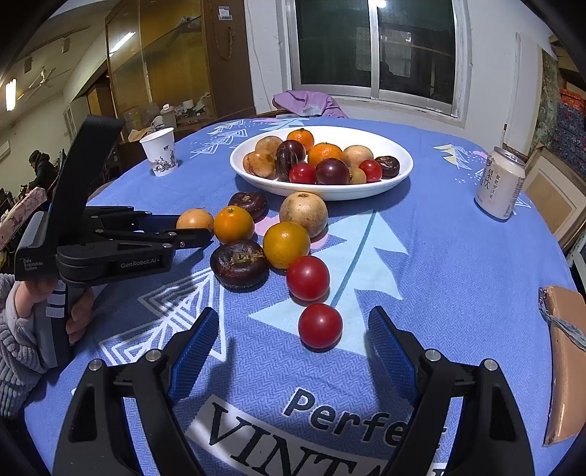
<question>What's the camera's distance to the spot at pixel x=256, y=81?
[A] 1210 mm [B] 556 mm [C] 255 mm</question>
<answer>[A] 1210 mm</answer>
<question>Tell me the distance between the spot at pixel x=256, y=81 and the spot at pixel x=344, y=250.
[A] 1562 mm [B] 928 mm</question>
<answer>[A] 1562 mm</answer>
<question>Between the spot at pixel x=471, y=195 and the spot at pixel x=223, y=80, which is at greater depth?
[A] the spot at pixel x=223, y=80 [B] the spot at pixel x=471, y=195</question>
<answer>[A] the spot at pixel x=223, y=80</answer>
<question>the depth at the spot at pixel x=211, y=170?
[A] 351 mm [B] 507 mm</question>
<answer>[A] 351 mm</answer>
<question>From where this photo was taken, how far away is the spot at pixel x=344, y=250?
[A] 121 mm [B] 322 mm [C] 197 mm [D] 526 mm</question>
<answer>[C] 197 mm</answer>
<question>Depth reading at the spot at pixel x=184, y=341?
[A] 841 mm [B] 387 mm [C] 178 mm [D] 82 mm</question>
<answer>[D] 82 mm</answer>
<question>Under 400 mm from the camera, the spot at pixel x=201, y=204?
[A] Yes [B] No</question>
<answer>[A] Yes</answer>
